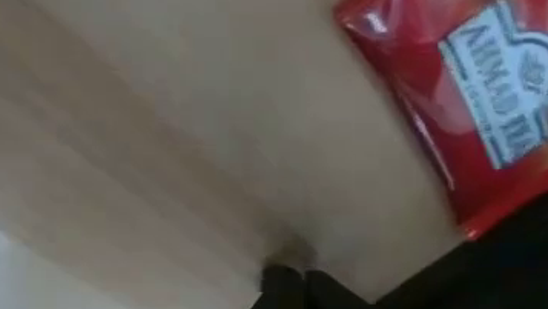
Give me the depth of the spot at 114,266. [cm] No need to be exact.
Around 9 cm
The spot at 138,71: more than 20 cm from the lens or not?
No
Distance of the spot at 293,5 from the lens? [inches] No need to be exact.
Around 3 in
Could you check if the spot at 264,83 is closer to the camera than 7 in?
Yes
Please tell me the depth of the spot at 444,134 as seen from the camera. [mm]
Around 89 mm
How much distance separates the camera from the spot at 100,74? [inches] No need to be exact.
Around 3 in
